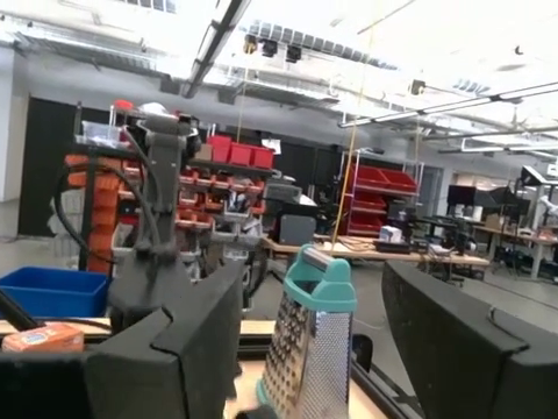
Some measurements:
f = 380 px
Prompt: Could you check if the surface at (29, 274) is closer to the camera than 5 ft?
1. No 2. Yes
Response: 1. No

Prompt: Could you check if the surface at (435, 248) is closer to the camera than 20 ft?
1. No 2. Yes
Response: 2. Yes

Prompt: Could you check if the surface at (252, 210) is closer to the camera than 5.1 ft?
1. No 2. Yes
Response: 1. No

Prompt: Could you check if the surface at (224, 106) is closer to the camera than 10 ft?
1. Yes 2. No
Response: 2. No

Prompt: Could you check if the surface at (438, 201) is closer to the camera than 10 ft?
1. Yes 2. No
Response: 2. No

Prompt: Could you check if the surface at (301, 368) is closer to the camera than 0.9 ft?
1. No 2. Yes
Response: 1. No

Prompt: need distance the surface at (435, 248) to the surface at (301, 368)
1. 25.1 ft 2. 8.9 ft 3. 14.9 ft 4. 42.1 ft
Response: 2. 8.9 ft

